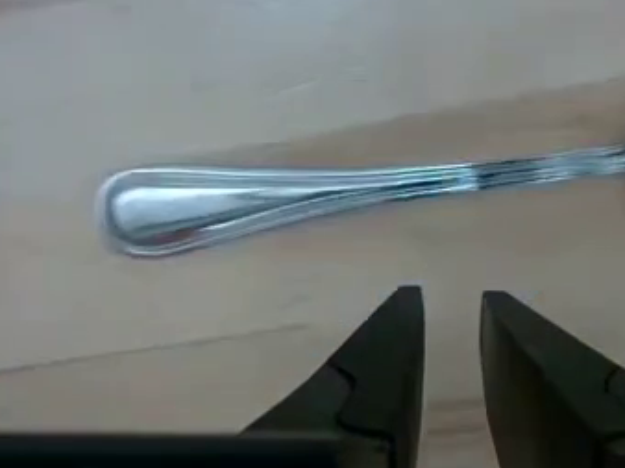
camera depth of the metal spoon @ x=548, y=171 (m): 0.131
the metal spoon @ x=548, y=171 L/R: right
